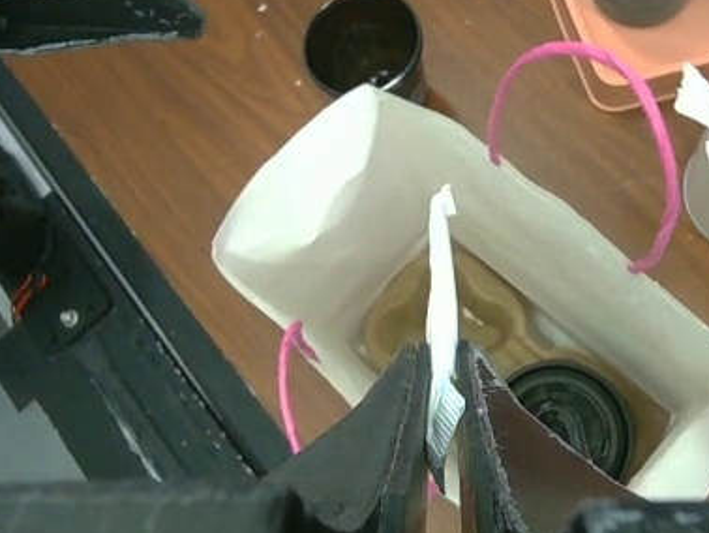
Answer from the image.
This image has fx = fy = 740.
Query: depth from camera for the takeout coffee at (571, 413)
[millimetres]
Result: 414 mm
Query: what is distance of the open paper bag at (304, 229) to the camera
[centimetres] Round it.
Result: 37 cm
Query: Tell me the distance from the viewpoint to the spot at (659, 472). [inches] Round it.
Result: 12 in
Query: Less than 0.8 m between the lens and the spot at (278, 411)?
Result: yes
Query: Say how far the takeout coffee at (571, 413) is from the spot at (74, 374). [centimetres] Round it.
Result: 42 cm
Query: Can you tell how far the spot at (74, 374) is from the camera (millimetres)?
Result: 647 mm
